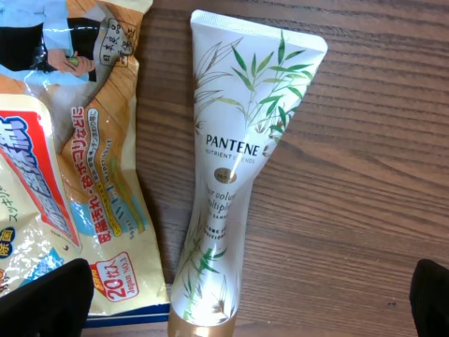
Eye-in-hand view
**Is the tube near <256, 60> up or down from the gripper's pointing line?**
The gripper should go up.

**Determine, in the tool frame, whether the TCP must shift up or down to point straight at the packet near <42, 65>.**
Move up.

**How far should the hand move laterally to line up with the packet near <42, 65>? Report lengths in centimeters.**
Just about 9.3 centimeters to the left.

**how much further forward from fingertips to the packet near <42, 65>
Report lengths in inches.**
2.9 inches from the fingertips.

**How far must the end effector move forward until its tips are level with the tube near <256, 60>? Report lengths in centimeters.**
10.2 centimeters forward.

